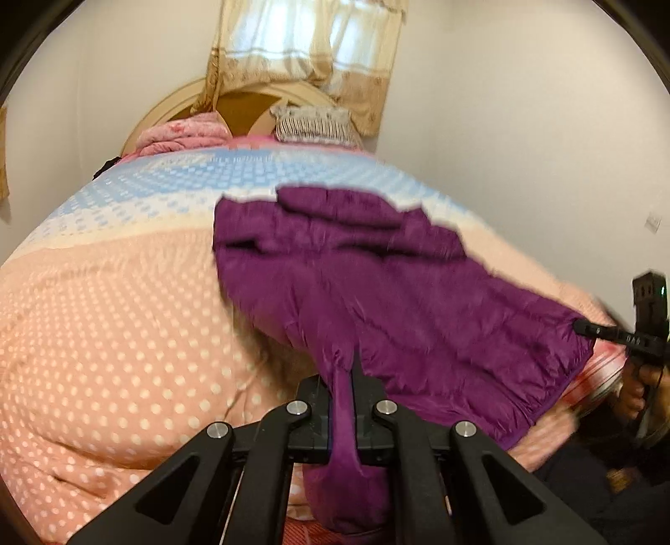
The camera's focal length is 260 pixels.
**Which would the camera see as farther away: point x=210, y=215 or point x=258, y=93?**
point x=258, y=93

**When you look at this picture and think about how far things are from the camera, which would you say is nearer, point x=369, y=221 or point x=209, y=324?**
point x=209, y=324

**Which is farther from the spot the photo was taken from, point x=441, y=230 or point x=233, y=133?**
point x=233, y=133

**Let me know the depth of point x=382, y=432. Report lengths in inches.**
2.7 in

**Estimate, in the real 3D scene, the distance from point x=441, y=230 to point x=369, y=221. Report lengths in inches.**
6.4 in

